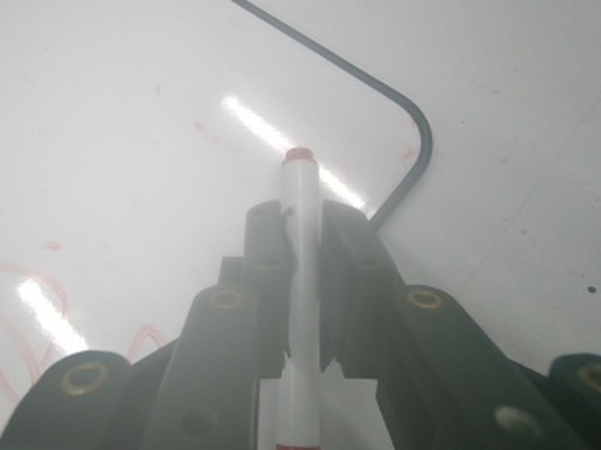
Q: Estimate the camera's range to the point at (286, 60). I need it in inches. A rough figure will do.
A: 5 in.
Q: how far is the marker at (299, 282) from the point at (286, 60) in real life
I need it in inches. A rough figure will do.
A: 3 in.
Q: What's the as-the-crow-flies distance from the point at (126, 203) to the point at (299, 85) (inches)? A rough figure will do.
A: 3 in.
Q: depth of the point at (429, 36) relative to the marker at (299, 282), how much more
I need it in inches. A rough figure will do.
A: 2 in.
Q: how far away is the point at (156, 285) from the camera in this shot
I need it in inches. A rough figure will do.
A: 4 in.
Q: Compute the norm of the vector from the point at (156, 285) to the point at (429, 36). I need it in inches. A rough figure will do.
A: 5 in.
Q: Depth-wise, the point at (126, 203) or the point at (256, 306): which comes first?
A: The point at (256, 306).
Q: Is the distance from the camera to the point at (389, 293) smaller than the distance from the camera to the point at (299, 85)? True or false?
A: True.
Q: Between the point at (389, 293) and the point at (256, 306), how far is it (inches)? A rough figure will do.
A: 1 in.
